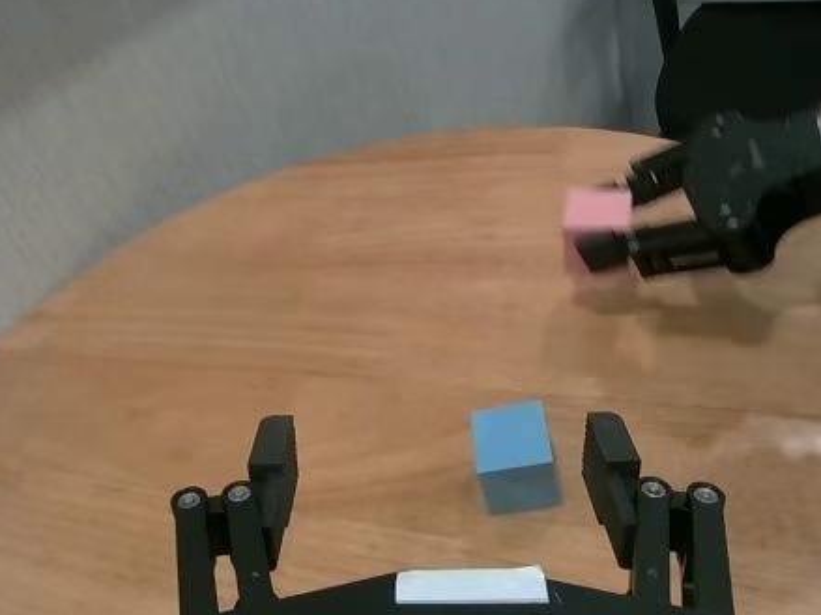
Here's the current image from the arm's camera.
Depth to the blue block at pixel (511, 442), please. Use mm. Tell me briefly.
From the viewpoint of this photo, the blue block at pixel (511, 442) is 289 mm away.
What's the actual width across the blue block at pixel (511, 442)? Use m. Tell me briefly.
The real width of the blue block at pixel (511, 442) is roughly 0.029 m.
